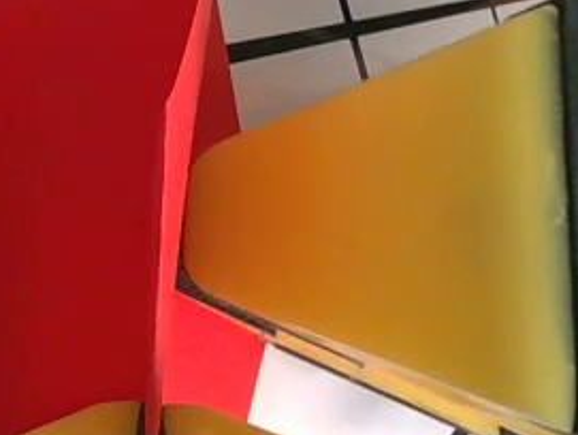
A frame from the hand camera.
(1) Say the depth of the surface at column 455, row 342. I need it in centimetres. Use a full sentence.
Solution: The surface at column 455, row 342 has a depth from the camera of 7.6 centimeters.
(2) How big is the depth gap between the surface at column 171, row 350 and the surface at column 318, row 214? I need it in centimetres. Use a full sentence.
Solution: The depth of the surface at column 171, row 350 exceeds that of the surface at column 318, row 214 by 5.1 centimeters.
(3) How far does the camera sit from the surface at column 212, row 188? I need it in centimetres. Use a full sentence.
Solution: The surface at column 212, row 188 is at a depth of 9.0 centimeters.
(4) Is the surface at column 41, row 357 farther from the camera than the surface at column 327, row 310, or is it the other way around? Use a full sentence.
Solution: Of the pair the surface at column 41, row 357 and the surface at column 327, row 310, the one farther out is the surface at column 41, row 357.
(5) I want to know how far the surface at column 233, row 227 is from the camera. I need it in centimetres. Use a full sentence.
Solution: The surface at column 233, row 227 is at a depth of 8.8 centimeters.
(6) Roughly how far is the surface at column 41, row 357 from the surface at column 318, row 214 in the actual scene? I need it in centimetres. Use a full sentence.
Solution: The straight-line distance between the surface at column 41, row 357 and the surface at column 318, row 214 is 5.1 centimeters.
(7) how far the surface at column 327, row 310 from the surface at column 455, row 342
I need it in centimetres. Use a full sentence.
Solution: Measured point to point, the surface at column 327, row 310 and the surface at column 455, row 342 are 1.2 centimeters apart.
